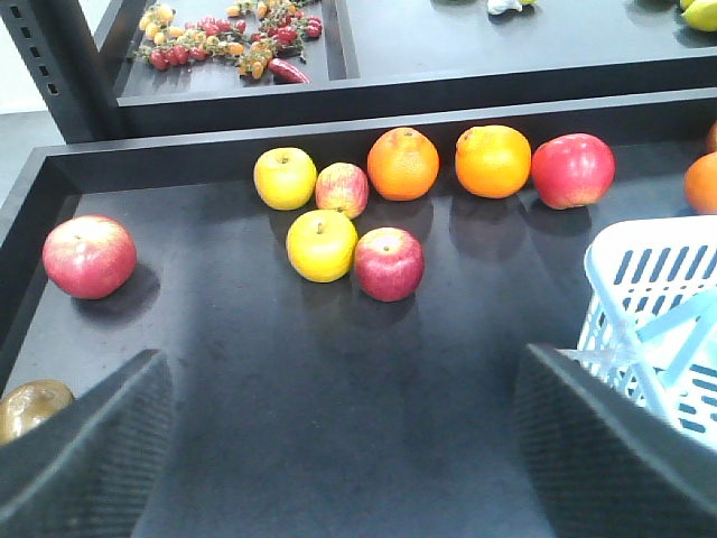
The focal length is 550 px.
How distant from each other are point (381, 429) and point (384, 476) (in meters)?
0.042

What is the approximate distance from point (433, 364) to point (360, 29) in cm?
74.1

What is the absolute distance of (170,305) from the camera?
0.625 metres

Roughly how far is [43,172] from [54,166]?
24 mm

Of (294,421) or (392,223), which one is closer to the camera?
(294,421)

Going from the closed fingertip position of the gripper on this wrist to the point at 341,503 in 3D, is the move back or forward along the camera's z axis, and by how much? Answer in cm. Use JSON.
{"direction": "forward", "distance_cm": 34.6}

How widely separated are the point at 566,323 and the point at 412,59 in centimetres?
57.8

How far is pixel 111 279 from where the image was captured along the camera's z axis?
1.986 ft

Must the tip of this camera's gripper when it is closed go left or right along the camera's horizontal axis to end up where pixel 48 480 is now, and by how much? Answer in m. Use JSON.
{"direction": "left", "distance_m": 0.038}

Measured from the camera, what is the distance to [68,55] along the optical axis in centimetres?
68.1

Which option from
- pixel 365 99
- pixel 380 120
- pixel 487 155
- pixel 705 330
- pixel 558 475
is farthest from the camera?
pixel 365 99

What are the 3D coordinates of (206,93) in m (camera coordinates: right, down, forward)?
(-0.201, -0.218, 0.809)

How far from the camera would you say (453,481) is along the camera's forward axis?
475 millimetres

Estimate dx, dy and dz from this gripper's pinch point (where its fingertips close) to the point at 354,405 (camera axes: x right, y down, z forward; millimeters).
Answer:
(9, 124, 408)

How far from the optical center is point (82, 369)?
1.871 feet

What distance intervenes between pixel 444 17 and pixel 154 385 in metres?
1.105

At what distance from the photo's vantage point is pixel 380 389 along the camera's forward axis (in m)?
0.539

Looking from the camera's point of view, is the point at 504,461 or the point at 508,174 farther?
the point at 508,174

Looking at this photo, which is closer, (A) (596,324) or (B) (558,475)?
(B) (558,475)

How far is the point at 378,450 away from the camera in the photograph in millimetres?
497

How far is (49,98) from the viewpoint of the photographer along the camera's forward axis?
0.693m

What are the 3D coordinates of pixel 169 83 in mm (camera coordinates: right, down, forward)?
(-303, -277, 964)

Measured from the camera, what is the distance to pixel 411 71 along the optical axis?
95.6 cm

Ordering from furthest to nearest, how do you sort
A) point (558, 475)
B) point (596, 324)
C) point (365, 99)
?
point (365, 99) → point (596, 324) → point (558, 475)

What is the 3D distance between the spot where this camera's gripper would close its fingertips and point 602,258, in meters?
0.409

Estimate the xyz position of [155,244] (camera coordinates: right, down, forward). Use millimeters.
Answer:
(-237, 2, 693)

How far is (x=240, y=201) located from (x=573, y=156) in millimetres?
419
